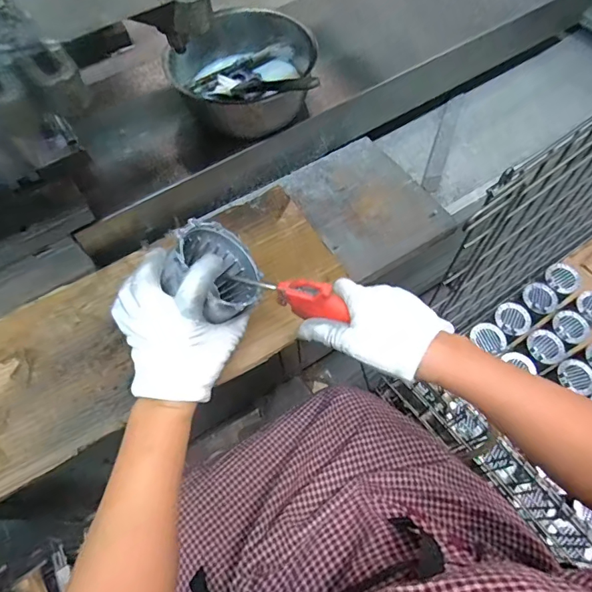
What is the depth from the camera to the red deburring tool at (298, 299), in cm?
41.4
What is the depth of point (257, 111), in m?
0.522
